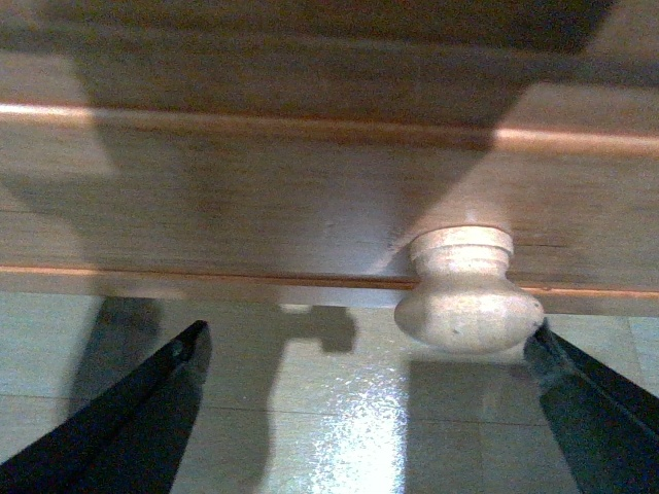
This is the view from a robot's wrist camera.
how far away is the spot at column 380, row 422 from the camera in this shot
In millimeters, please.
About 448 millimeters.
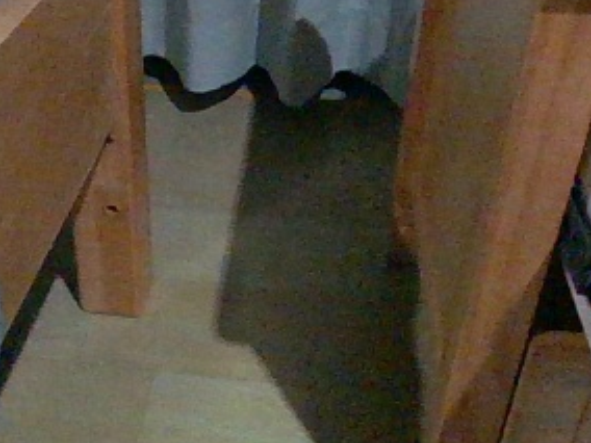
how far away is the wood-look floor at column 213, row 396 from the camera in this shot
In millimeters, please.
About 736 millimeters.
